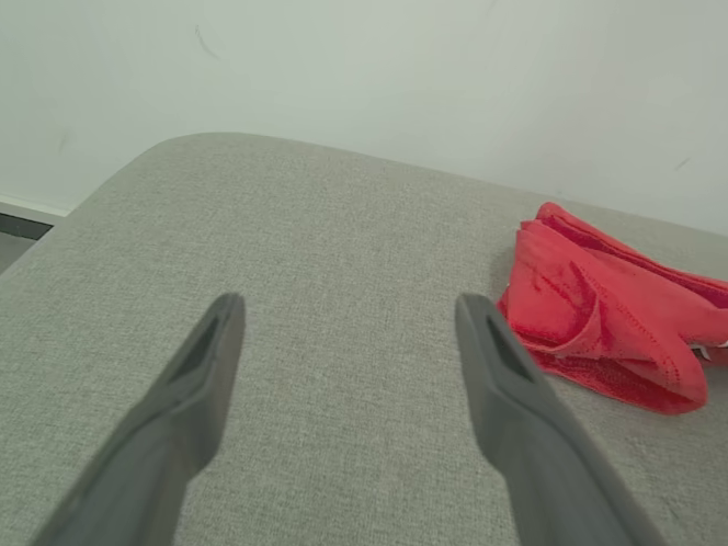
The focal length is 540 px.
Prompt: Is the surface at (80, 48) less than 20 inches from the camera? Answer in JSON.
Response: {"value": false}

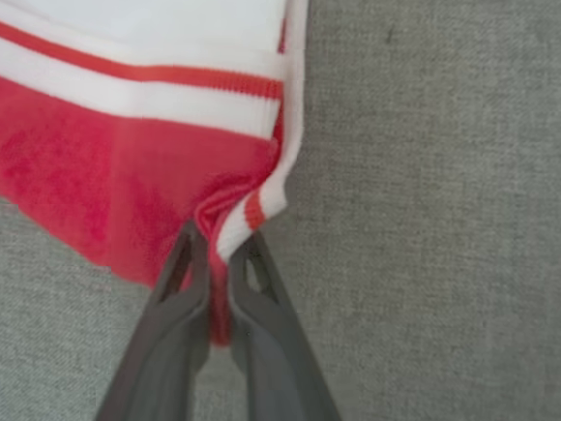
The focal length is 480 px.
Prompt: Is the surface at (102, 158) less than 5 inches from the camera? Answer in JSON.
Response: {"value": true}

